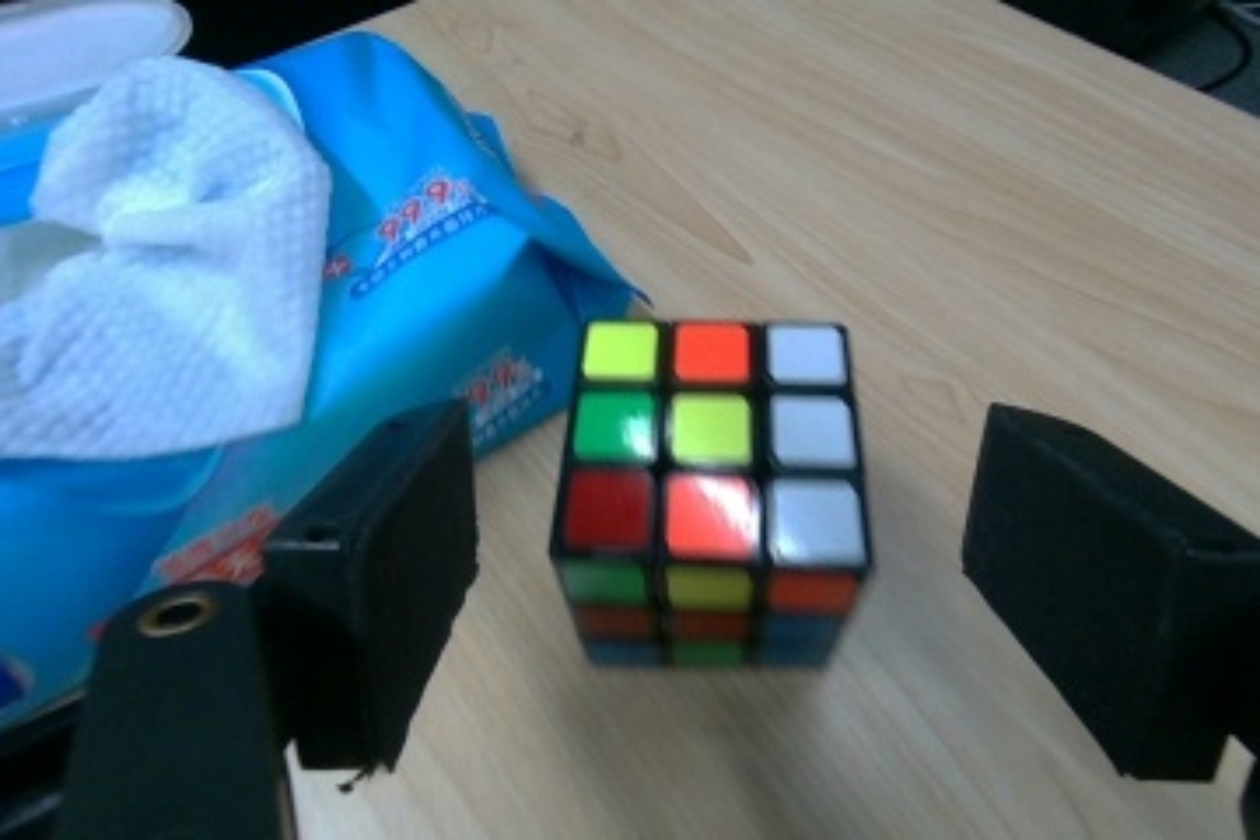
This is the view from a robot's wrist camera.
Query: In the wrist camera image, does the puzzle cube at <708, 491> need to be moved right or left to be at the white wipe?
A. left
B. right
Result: A
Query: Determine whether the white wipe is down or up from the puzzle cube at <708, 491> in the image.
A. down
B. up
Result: B
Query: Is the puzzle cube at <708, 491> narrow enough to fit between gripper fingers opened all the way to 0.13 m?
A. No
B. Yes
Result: B
